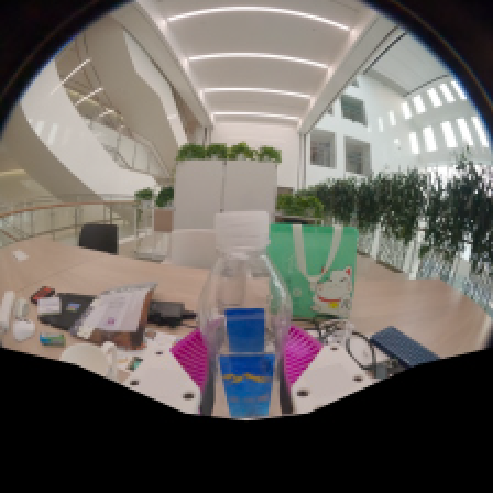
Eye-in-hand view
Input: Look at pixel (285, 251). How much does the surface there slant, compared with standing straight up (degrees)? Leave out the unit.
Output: 3
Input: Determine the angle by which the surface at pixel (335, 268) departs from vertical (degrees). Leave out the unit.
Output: 7
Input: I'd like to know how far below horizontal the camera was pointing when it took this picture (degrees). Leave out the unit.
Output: 11
